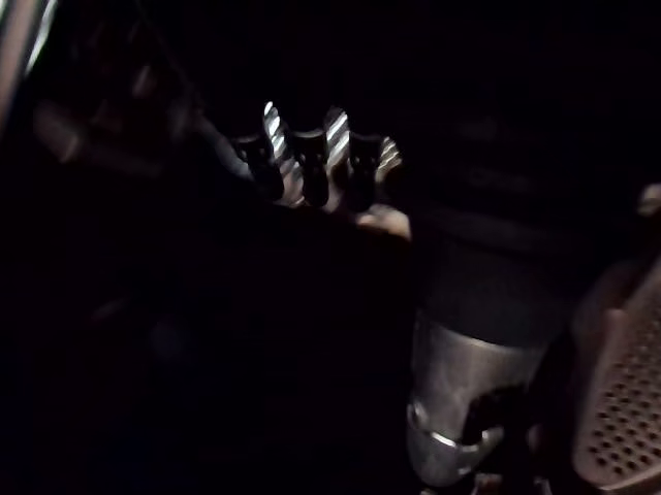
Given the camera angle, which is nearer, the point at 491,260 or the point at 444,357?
the point at 491,260

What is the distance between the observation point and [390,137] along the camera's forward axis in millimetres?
81

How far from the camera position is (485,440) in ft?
0.356

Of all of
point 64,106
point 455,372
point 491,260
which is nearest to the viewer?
point 491,260

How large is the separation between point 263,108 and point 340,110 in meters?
0.020

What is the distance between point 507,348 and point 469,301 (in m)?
0.016

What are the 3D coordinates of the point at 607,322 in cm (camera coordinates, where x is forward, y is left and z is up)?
(8.5, -7.3, -1.8)

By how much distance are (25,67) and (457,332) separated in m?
0.225

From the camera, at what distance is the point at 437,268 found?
0.100 metres

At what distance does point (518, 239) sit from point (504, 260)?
0.012 metres

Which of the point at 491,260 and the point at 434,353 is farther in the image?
the point at 434,353

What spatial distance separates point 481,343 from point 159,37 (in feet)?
0.435

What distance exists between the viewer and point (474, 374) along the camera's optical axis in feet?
0.330

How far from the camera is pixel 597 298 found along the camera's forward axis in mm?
82

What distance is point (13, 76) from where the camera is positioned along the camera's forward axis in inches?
5.96

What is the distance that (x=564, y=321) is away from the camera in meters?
0.080

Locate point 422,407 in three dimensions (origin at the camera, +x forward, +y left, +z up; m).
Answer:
(0.125, -0.034, -0.060)

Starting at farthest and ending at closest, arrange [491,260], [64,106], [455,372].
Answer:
[64,106] → [455,372] → [491,260]

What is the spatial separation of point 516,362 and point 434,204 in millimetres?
50

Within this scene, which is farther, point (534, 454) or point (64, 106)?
point (64, 106)

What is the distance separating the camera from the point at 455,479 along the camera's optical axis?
0.133 m

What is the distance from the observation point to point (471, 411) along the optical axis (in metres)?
0.107

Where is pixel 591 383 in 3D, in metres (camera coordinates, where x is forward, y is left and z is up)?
(0.098, -0.079, -0.039)
